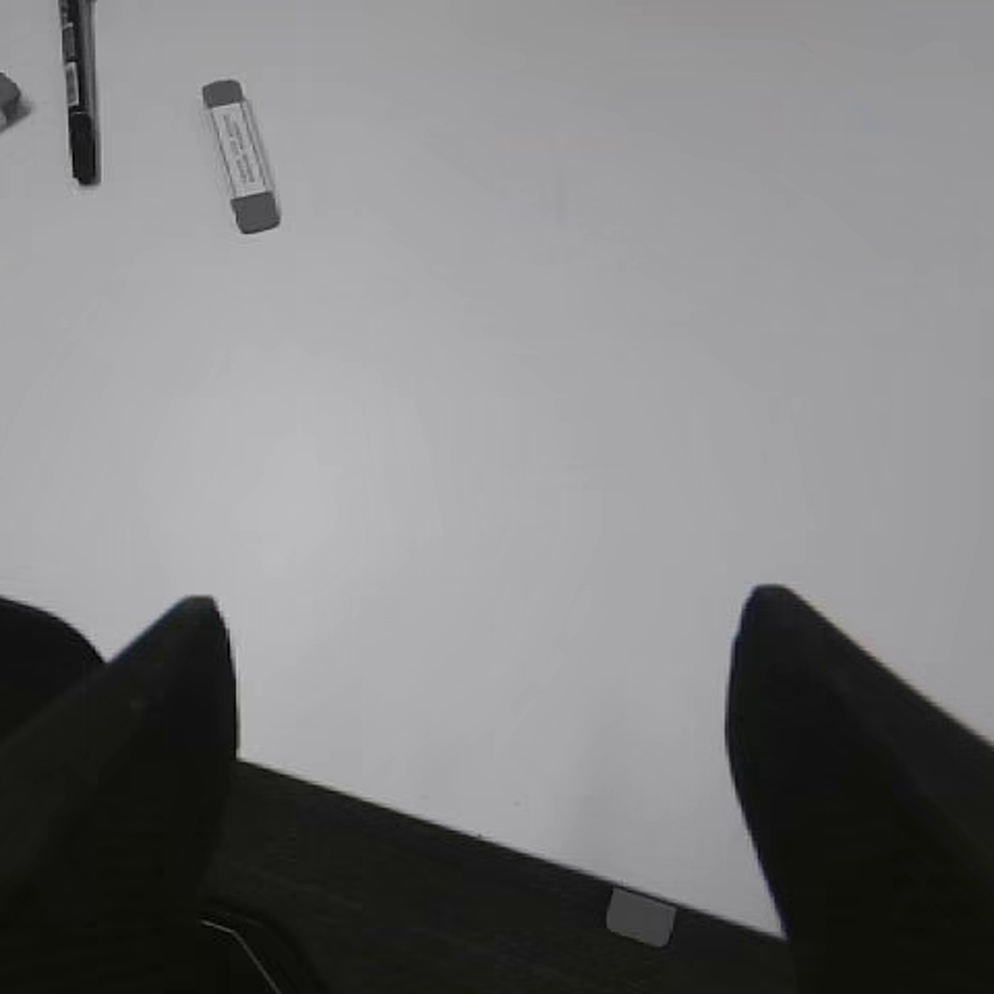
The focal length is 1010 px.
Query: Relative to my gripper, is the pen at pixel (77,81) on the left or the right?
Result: Left, as far as I can tell.
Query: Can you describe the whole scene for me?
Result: The view looks down on a smooth, pale surface, with two dark, pointed gripper fingers coming in from the lower left and lower right. Near the top left are a black marker or pen, a small bar with grey ends and a printed white label, and part of a grey object cut off by the edge. Beyond the slanted lower edge of the surface it is very dark, with a small grey tab at the edge and a thin light line at the lower left.
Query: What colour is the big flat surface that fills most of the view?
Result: White or light grey
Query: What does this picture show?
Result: A gripper's two dark fingers reach over a mostly empty pale surface, with a few small items near the top left corner.
